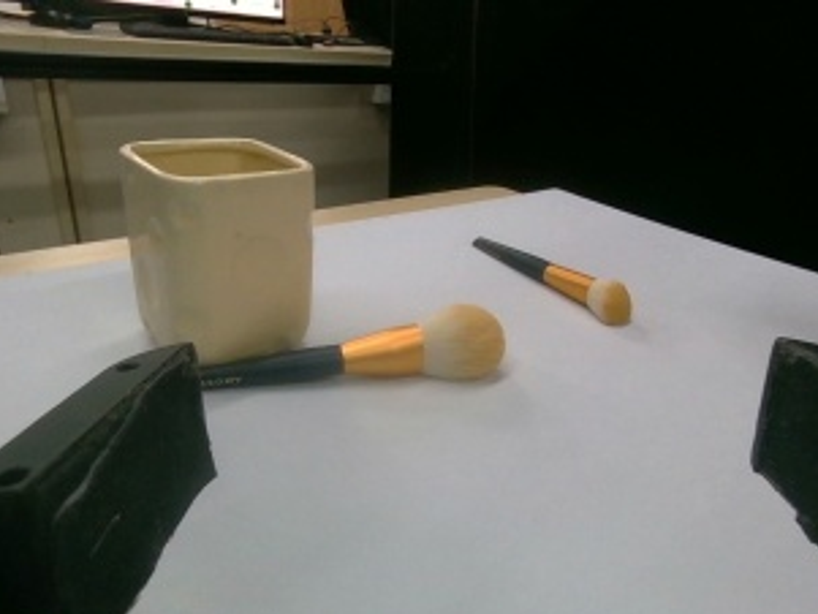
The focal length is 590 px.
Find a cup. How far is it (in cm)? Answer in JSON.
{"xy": [216, 191], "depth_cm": 27.3}
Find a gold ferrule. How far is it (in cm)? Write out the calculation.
Location: (384, 354)
Endpoints: (343, 351), (422, 351)
Size in pixels = 422 - 343 = 79 px
Physical size ≈ 4.4 cm
Depth = focal length * physical size / size in pixels = 590 * 4.4 / 79 = 32.9 cm
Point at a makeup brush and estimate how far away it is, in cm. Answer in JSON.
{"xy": [447, 346], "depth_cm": 33.0}
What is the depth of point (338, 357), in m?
0.32
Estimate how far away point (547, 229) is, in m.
0.62
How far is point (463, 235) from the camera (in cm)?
57.2
